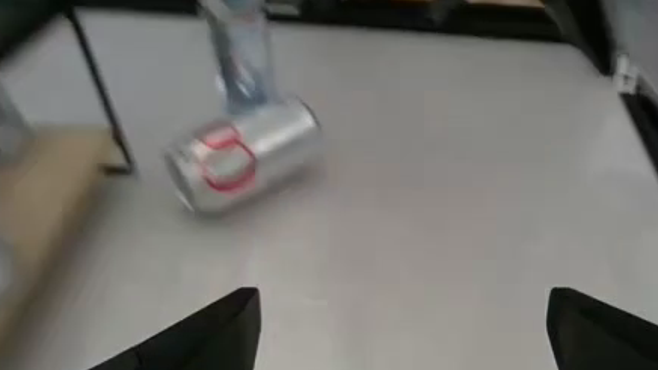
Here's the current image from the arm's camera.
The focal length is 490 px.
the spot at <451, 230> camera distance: 40 cm
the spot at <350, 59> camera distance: 61 cm
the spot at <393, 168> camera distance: 46 cm
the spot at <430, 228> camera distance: 40 cm
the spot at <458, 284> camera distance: 36 cm
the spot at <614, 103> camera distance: 53 cm
